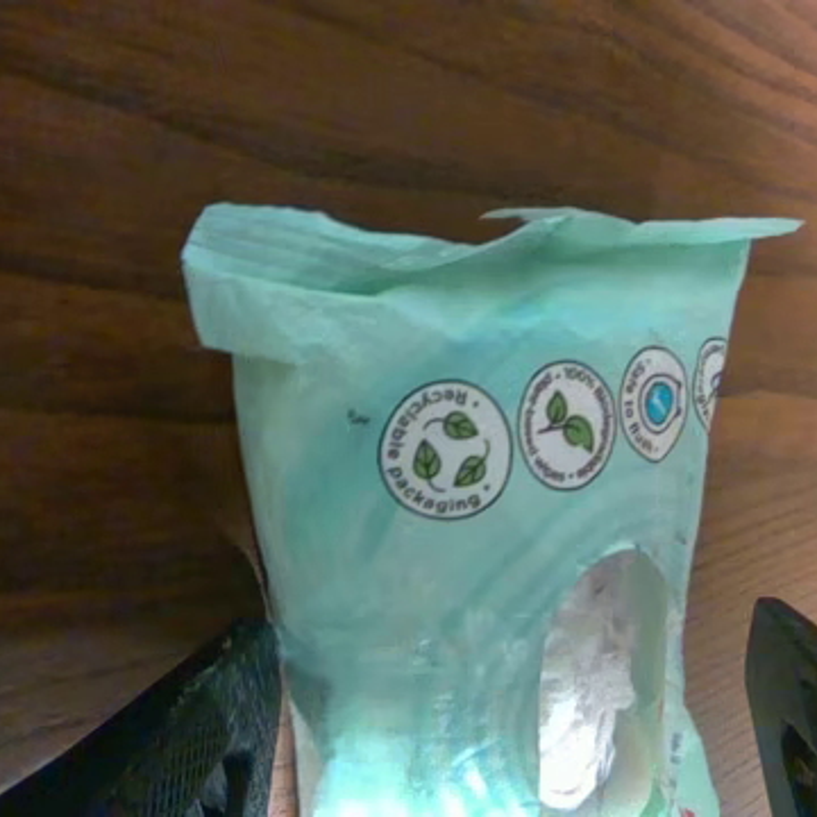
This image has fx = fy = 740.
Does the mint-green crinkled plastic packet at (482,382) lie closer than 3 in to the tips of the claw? Yep.
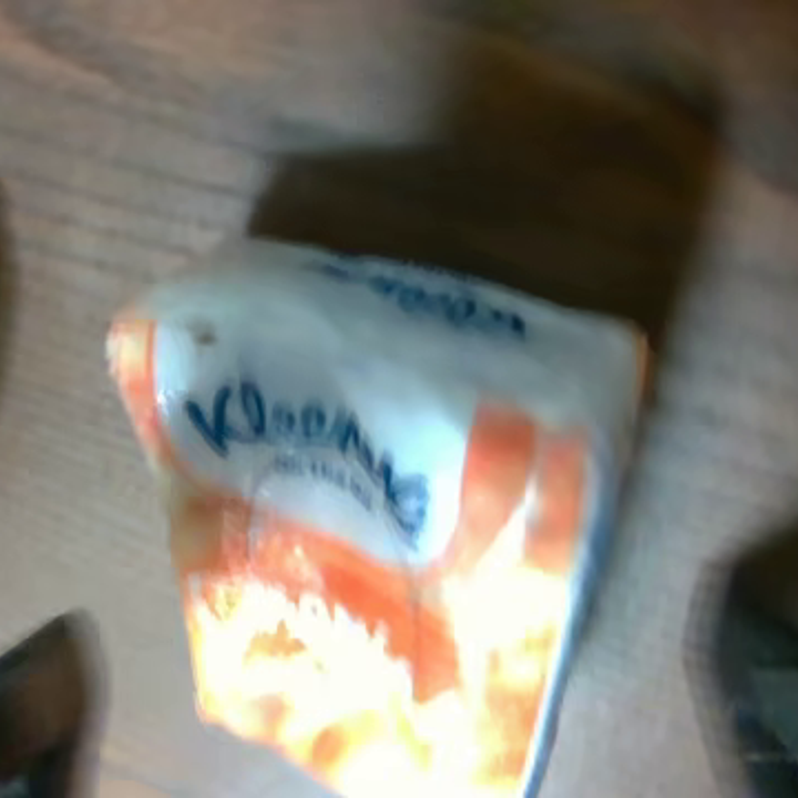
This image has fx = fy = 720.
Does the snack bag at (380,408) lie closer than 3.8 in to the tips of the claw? Yep.
